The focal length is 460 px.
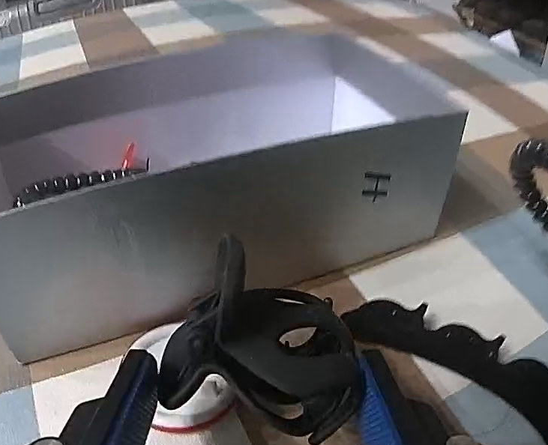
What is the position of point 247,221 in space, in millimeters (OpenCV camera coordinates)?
(-8, 0, 149)

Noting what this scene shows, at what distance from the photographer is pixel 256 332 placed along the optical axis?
10.5 cm

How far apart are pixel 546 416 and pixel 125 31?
483 millimetres

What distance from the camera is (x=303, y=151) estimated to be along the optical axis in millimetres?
141

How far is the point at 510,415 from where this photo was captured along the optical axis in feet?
0.45

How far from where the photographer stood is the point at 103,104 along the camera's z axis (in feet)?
0.66

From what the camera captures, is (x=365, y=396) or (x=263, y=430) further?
(x=263, y=430)

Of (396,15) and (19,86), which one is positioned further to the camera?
(396,15)

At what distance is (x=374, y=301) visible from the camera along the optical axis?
0.17m

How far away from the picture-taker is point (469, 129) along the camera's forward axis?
0.29 metres

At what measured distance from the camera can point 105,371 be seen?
0.484ft

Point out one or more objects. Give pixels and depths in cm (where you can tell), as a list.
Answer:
- red-rimmed white round badge [190,403]
- black scalloped hair clip [471,358]: 14.9 cm
- grey open box [179,231]: 14.0 cm

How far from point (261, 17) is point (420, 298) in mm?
398

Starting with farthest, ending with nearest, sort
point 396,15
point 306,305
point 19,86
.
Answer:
point 396,15
point 19,86
point 306,305

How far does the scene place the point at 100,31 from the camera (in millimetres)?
450

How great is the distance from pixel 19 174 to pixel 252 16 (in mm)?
362

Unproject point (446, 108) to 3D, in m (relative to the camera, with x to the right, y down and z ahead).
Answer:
(0.069, -0.046, 0.171)

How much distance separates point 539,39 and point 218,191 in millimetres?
1548
